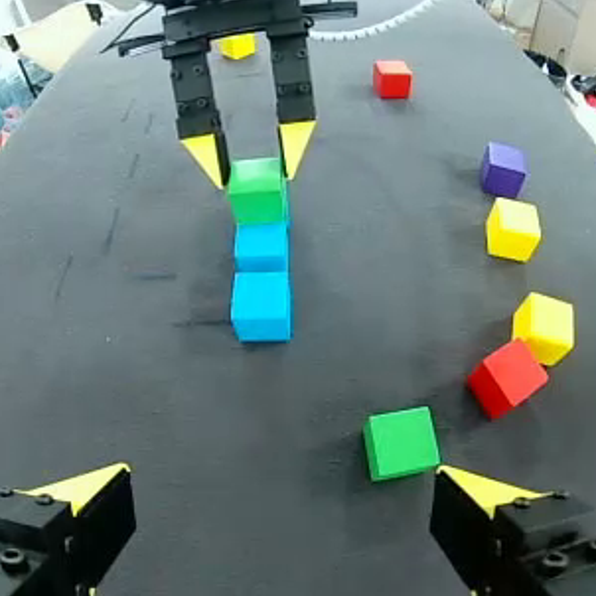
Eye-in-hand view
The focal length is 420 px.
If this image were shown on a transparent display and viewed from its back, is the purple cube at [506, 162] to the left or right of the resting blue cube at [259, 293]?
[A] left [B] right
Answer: [A] left
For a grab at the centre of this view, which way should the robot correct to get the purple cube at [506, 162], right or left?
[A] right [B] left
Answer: [A] right
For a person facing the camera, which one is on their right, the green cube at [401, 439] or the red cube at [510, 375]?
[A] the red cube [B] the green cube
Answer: [B] the green cube
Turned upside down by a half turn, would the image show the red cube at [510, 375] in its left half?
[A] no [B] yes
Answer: [B] yes
